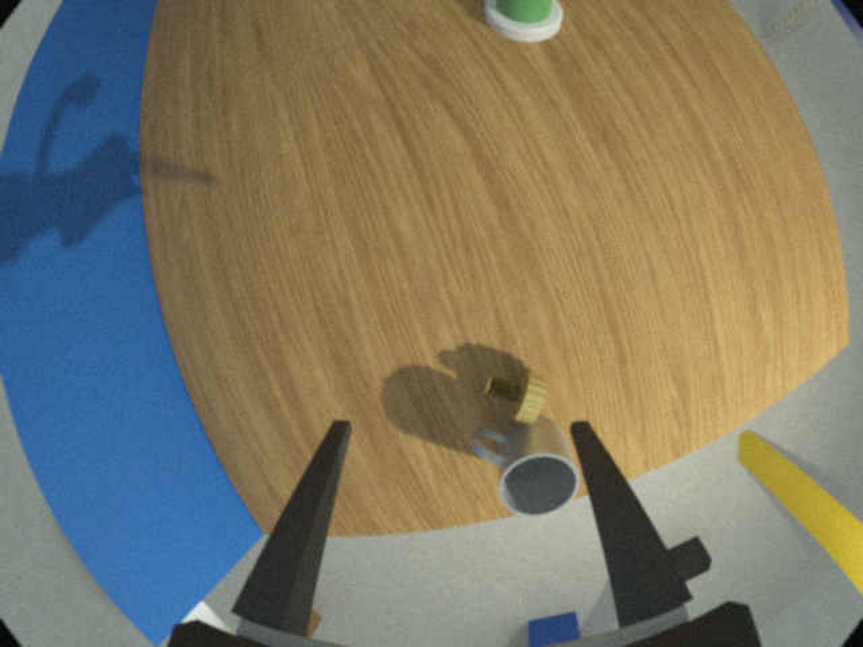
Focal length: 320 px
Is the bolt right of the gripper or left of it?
Right
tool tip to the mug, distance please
9.6 inches
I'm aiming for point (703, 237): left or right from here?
Right
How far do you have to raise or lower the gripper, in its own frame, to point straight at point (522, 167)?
3.9 inches up
